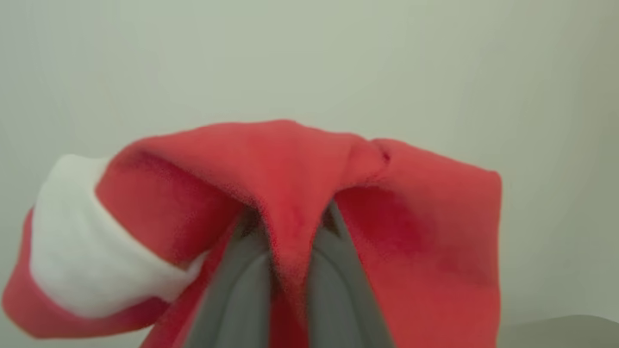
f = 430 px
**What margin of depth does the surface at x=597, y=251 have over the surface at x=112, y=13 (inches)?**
17.0

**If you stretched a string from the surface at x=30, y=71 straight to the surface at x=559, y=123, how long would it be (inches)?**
36.5

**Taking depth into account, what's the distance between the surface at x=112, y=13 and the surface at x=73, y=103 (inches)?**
5.4

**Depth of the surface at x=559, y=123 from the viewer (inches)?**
34.5

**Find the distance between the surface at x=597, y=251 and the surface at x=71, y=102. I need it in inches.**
43.8

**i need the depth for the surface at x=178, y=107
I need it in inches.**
25.0

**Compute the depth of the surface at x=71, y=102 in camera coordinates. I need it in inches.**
23.0

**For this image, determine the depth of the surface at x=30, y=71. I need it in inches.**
21.9

